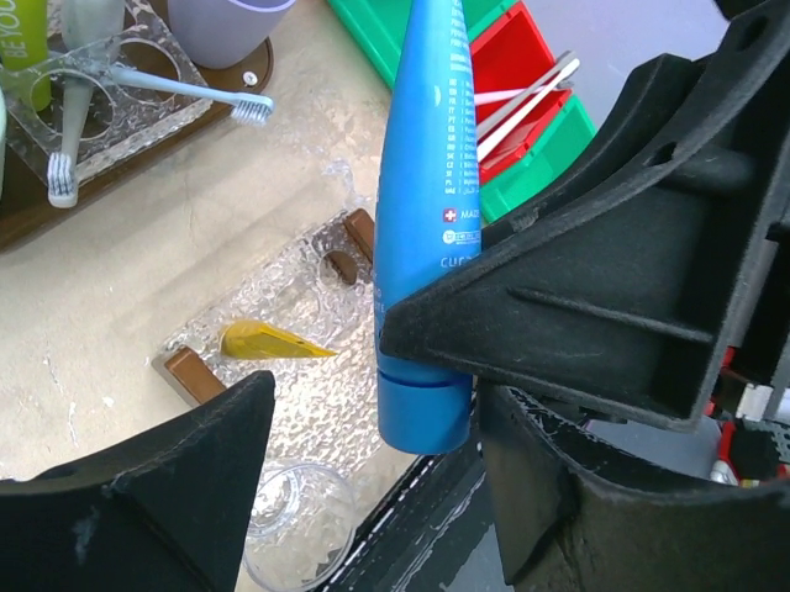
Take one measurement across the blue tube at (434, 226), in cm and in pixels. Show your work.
Actual span ≈ 2.8 cm
Edge pixels: (375, 224), (480, 229)
Apparent span = sqrt((480 - 375)^2 + (229 - 224)^2) = 105 px
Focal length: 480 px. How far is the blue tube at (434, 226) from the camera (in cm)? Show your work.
Distance from the camera = focal length * actual span / apparent span = 480 * 2.8 / 105 = 12.8 cm
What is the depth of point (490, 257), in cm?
12.0
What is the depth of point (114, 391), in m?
0.35
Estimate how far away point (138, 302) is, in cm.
36.2
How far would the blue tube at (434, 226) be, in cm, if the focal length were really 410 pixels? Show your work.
Distance from the camera = focal length * actual span / apparent span = 410 * 2.8 / 105 = 10.9 cm
